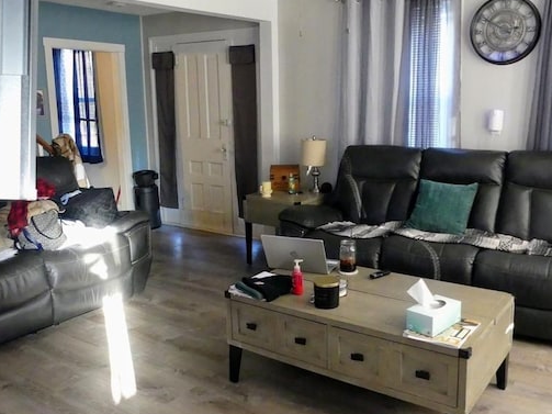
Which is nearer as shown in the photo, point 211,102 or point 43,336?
point 43,336

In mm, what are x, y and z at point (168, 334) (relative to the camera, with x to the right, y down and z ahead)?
(-653, 773, 3462)

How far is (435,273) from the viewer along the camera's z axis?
133 inches

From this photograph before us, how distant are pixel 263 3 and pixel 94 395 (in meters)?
3.50

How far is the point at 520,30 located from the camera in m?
3.84

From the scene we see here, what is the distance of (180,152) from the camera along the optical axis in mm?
6094

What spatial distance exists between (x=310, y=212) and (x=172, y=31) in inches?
114

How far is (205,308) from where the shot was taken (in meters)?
3.86

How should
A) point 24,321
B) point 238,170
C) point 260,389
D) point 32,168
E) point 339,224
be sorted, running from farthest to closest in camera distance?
point 238,170 → point 339,224 → point 24,321 → point 260,389 → point 32,168

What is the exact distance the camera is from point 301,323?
98.1 inches

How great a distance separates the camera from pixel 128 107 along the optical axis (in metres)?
6.13

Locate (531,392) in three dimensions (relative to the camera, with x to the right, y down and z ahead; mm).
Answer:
(1220, 885, 2656)

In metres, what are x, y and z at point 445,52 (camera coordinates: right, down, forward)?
(1.27, -1.16, 4.15)

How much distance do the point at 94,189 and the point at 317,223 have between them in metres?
1.65

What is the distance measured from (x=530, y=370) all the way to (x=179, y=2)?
333cm

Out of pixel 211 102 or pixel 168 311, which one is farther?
pixel 211 102

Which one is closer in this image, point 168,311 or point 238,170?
point 168,311

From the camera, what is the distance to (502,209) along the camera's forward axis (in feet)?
12.2

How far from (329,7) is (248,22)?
2.89 ft

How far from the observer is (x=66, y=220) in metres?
3.90

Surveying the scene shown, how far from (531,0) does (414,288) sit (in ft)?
8.63

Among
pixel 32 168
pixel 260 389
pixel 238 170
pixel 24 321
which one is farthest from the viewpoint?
pixel 238 170

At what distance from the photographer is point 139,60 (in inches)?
243
